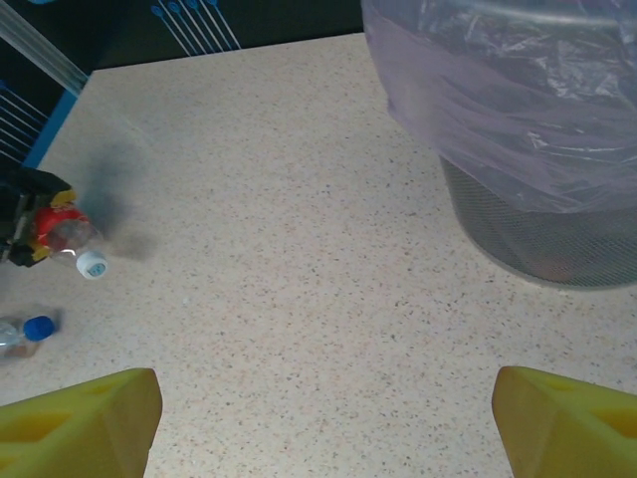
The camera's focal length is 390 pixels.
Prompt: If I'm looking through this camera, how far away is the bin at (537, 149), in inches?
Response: I'd say 5.3 inches.

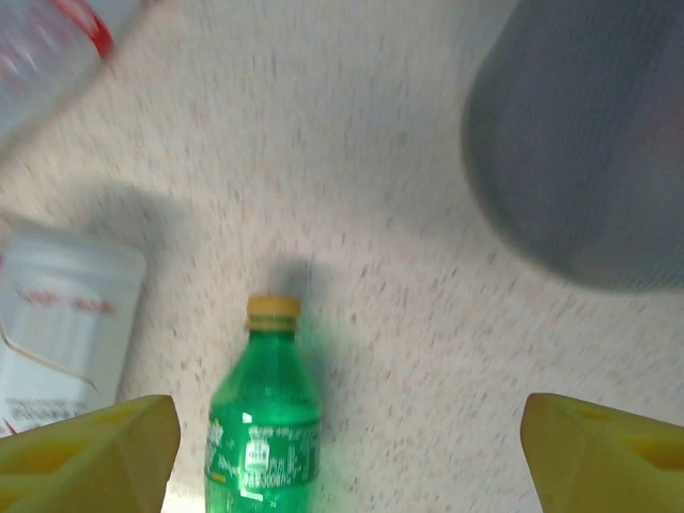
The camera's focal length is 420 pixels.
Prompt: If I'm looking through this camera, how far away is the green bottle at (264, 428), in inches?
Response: I'd say 7.9 inches.

